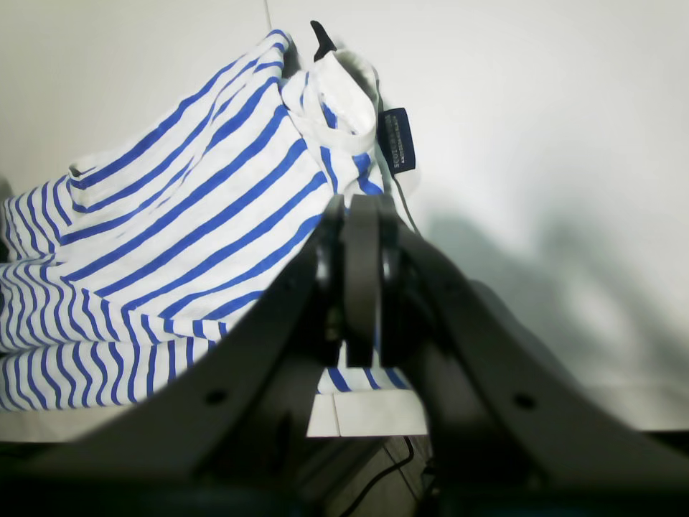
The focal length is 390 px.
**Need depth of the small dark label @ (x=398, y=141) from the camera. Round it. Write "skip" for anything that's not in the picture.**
Roughly 8 inches.

